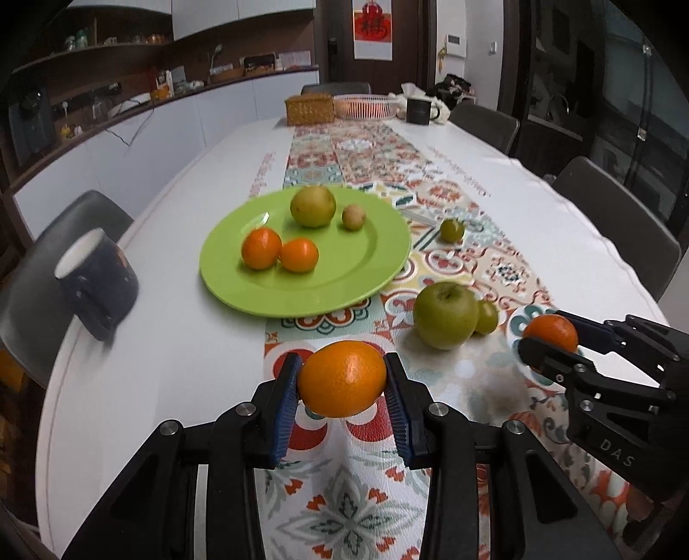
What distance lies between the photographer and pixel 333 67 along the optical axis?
1.63 metres

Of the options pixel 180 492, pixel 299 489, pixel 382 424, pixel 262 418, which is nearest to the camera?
pixel 180 492

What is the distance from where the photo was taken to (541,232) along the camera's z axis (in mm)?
305

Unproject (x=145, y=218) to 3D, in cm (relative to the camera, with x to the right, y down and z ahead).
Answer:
(-36.4, -13.9, 37.8)

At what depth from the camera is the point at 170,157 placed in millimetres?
1100

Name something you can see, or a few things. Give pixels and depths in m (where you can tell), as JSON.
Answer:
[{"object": "pink basket", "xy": [365, 106], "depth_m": 0.742}, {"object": "yellow-green pear", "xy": [313, 207], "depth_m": 0.266}, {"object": "dark mug", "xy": [97, 287]}, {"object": "black mug", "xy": [420, 111], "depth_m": 0.712}, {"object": "wicker box", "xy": [309, 109], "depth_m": 0.708}, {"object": "green plate", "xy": [345, 280], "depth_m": 0.225}]

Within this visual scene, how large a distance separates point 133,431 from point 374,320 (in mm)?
224

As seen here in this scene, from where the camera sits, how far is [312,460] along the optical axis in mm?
140

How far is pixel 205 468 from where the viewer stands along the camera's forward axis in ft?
0.43

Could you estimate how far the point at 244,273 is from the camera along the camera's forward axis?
0.24 meters

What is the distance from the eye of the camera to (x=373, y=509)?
117mm

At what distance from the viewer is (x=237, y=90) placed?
1.33 metres

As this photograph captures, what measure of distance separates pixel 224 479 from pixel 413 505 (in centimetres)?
12.9

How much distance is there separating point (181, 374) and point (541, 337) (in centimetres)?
26.2

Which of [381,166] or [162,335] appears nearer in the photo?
[162,335]

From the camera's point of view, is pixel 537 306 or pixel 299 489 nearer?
pixel 299 489

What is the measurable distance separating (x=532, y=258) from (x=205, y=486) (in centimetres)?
39.5

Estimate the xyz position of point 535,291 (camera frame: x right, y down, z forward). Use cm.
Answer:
(20.7, -0.1, 22.7)
